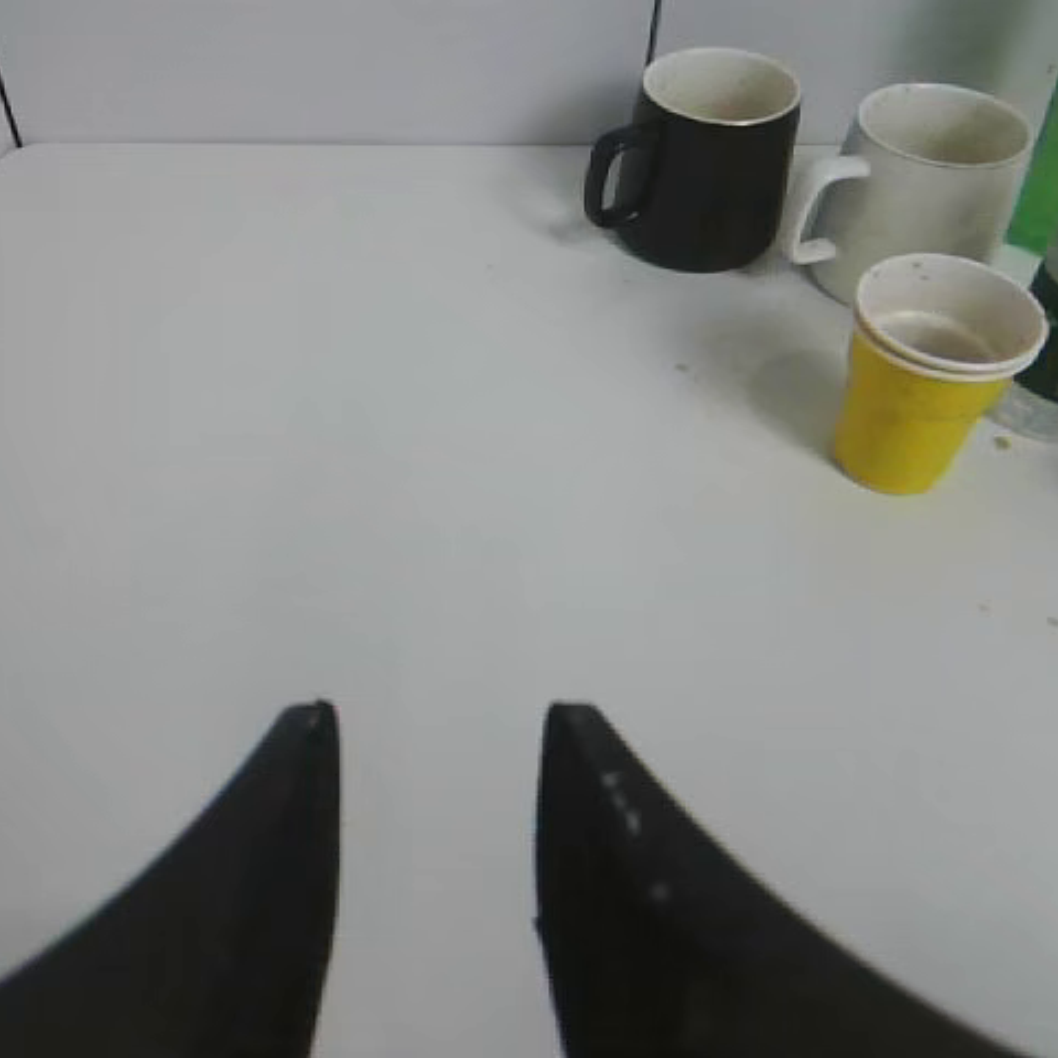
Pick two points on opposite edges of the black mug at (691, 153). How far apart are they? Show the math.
True size ≈ 11.8 cm
Edge pixels: (669, 268), (712, 50)
Size in pixels = √((712 − 669)² + (268 − 50)²) = 222 px
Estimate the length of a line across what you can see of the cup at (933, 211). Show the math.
True size ≈ 9.1 cm
Edge pixels: (846, 138), (988, 257)
Size in pixels = √((988 − 846)² + (257 − 138)²) = 185 px
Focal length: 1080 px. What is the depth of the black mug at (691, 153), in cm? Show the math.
Depth = focal length × true size ÷ size in pixels = 1080 × 11.8 ÷ 222 = 57.4 cm
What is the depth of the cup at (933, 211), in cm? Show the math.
Depth = focal length × true size ÷ size in pixels = 1080 × 9.1 ÷ 185 = 53.1 cm
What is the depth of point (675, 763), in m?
0.387
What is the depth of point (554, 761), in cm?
10.6
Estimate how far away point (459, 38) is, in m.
0.640
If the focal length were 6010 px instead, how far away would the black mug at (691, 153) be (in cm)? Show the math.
Depth = focal length × true size ÷ size in pixels = 6010 × 11.8 ÷ 222 = 319.5 cm
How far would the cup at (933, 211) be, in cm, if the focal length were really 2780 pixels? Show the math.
Depth = focal length × true size ÷ size in pixels = 2780 × 9.1 ÷ 185 = 136.7 cm
